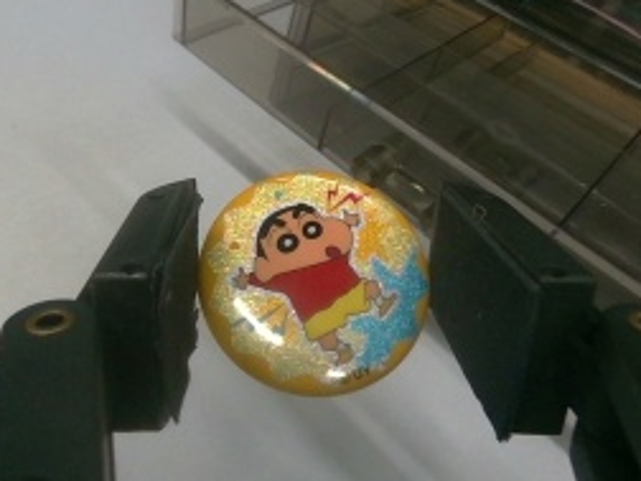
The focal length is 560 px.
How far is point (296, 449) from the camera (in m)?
0.18
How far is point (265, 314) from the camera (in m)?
0.09
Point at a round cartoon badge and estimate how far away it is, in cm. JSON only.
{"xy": [311, 278], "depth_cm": 8.7}
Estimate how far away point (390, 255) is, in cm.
8.8
